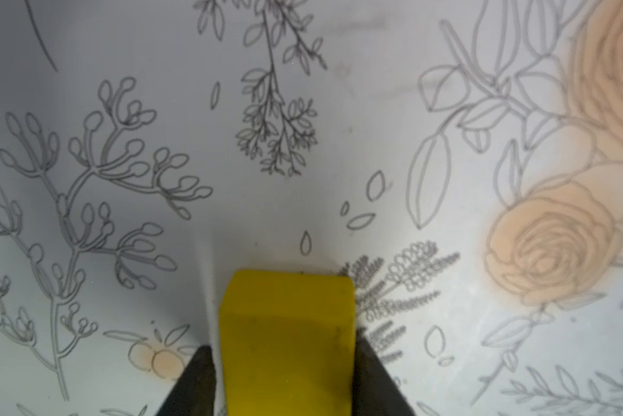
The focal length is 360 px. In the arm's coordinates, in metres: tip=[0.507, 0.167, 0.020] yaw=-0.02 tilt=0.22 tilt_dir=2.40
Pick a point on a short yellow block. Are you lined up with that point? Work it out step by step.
Short yellow block: at (286, 313)
Spot straight below the gripper: (281, 365)
Error right in the image ≈ 0.003 m
Error up in the image ≈ 0.021 m
Image right, in the arm's axes = (cos(yaw), sin(yaw)) = (cos(-0.02), sin(-0.02)) = (1.000, -0.020)
Image up, in the arm's axes = (-sin(yaw), cos(yaw)) = (0.020, 1.000)
Move = error right × image right + error up × image up = 0.003 × (1.000, -0.020) + 0.021 × (0.020, 1.000) = (0.003, 0.021) m
Goal = tip + move = (0.507, 0.167) + (0.003, 0.021) = (0.510, 0.188) m
Length of the move = √(0.003² + 0.021²) = 0.021 m
Lined up (within 0.02 m)? 0.021 ≥ 0.02, so no
